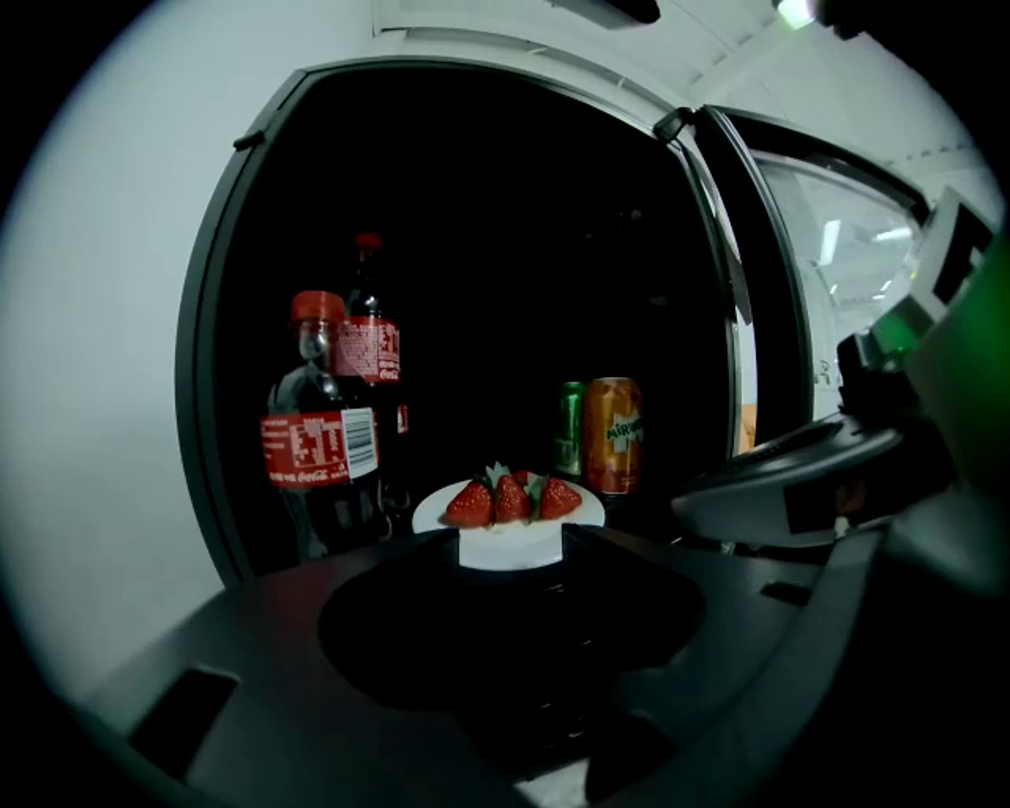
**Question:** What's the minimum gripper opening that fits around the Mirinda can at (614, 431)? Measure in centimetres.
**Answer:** Probably around 6 cm.

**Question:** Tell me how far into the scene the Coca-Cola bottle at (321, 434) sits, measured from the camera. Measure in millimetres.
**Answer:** 87 mm, roughly.

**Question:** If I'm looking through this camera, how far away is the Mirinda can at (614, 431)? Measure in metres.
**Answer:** Looks like 0.20 m.

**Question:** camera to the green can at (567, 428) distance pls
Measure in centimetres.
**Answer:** The green can at (567, 428) sits about 26 cm away.

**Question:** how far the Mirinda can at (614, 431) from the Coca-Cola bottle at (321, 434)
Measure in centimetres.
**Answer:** Roughly 21 cm in a straight line.

